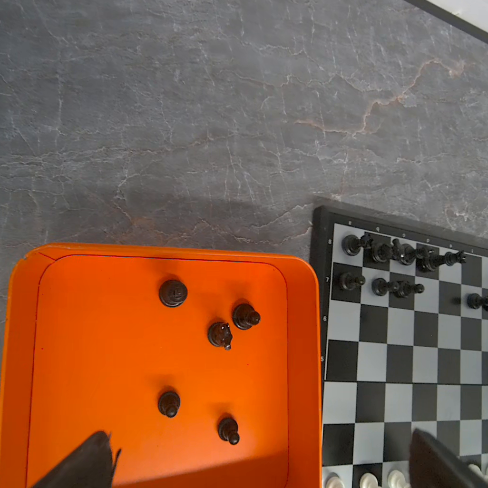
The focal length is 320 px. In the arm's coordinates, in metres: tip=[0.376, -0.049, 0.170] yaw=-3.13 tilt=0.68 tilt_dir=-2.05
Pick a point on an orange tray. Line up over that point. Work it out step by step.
Orange tray: pixel (99, 346)
Spot straight below the gripper: (184, 362)
Offset right in the picture ≈ -0.059 m
Offset up in the picture ≈ 0.014 m
Picture right, in the arm's axes = (cos(yaw), sin(yaw)) = (cos(-3.13), sin(-3.13)) = (-1.000, -0.012)
Picture up, in the arm's axes = (-sin(yaw), cos(yaw)) = (0.012, -1.000)
Move = offset right * picture right + offset up * picture up = -0.059 * (-1.000, -0.012) + 0.014 * (0.012, -1.000) = (0.059, -0.013) m
Target = tip + move = (0.376, -0.049) + (0.059, -0.013) = (0.435, -0.062) m
Length of the move = sqrt(0.059^2 + (-0.013)^2) = 0.060 m
Already lined up (within 0.02 m)? 0.060 >= 0.02, so no
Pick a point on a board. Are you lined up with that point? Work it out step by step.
Board: pixel (422, 360)
Spot straight below the gripper: (184, 362)
Offset right in the picture ≈ 0.224 m
Offset up in the picture ≈ -0.011 m
Picture right, in the arm's axes = (cos(yaw), sin(yaw)) = (cos(-3.13), sin(-3.13)) = (-1.000, -0.012)
Picture up, in the arm's axes = (-sin(yaw), cos(yaw)) = (0.012, -1.000)
Move = offset right * picture right + offset up * picture up = 0.224 * (-1.000, -0.012) + (-0.011) * (0.012, -1.000) = (-0.224, 0.008) m
Target = tip + move = (0.376, -0.049) + (-0.224, 0.008) = (0.152, -0.041) m
Length of the move = sqrt((-0.224)^2 + 0.008^2) = 0.224 m
Lined up (within 0.02 m)? 0.224 >= 0.02, so no
